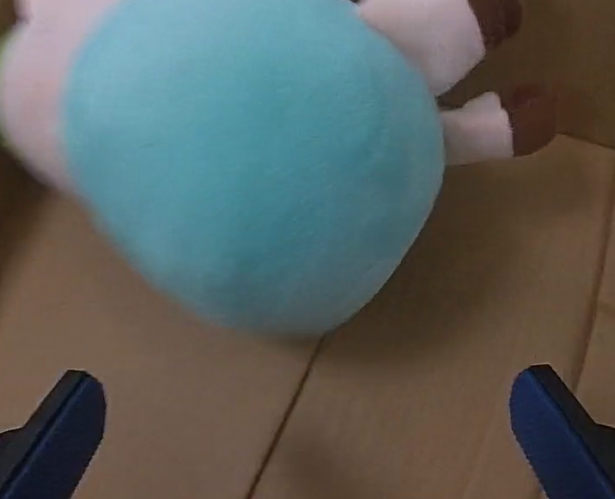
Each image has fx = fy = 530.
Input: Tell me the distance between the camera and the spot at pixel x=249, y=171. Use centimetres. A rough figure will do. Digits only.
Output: 11
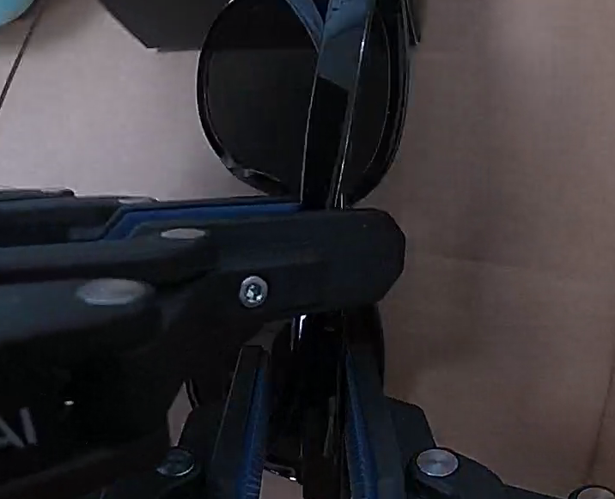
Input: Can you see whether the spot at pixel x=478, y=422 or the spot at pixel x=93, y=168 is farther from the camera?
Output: spot at pixel x=93, y=168
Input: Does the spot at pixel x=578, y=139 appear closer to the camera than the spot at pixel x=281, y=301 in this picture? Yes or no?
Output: No
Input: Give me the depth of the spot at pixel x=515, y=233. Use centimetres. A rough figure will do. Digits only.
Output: 13
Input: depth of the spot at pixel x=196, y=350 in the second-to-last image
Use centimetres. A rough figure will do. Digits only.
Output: 18
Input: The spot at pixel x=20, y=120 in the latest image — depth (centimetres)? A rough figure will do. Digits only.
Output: 20
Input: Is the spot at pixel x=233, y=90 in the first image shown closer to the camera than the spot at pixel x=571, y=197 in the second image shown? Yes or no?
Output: Yes
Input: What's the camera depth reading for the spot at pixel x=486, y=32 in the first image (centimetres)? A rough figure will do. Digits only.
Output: 12
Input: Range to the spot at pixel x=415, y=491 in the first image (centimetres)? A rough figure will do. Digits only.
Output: 15
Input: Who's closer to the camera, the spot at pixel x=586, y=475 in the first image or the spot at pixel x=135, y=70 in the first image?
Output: spot at pixel x=586, y=475 in the first image
